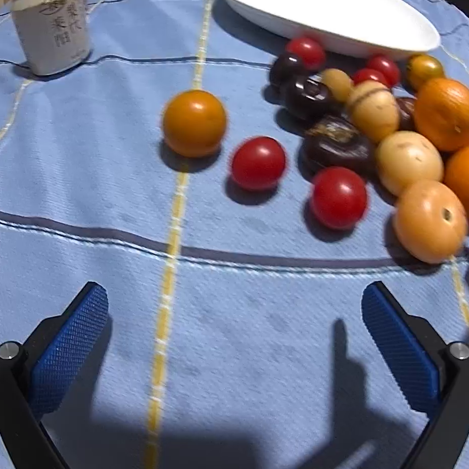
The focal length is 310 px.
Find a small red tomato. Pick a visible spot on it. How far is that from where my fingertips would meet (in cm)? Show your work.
Where the fingertips would meet: at (233, 280), depth ≈ 13.1 cm
Small red tomato: at (338, 188), depth ≈ 14.1 cm
Forward = object depth − fingertip depth = 14.1 − 13.1 = 1.0 cm
Right of the fingertips ≈ 4.9 cm
Down from the fingertips ≈ -4.0 cm
Distance = √(forward² + right² + down²) = √(1.0² + 4.9² + (-4.0)²) = 6.4 cm
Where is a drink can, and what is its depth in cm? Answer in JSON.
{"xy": [49, 6], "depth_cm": 17.5}
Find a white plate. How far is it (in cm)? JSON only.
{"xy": [355, 17], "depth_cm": 31.1}
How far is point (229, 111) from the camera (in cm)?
20.3
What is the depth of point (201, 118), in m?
0.155
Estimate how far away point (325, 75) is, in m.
0.194
